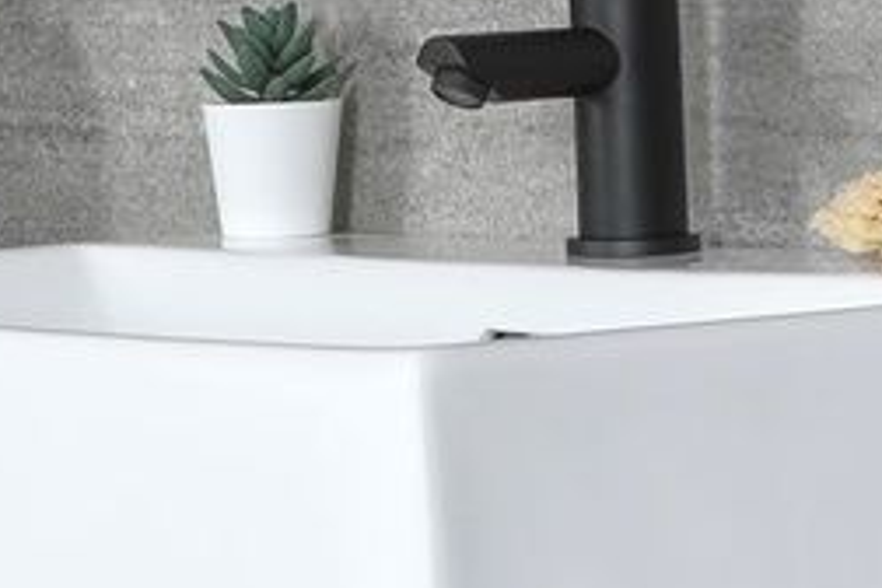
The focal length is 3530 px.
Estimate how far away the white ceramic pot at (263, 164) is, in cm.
167.3
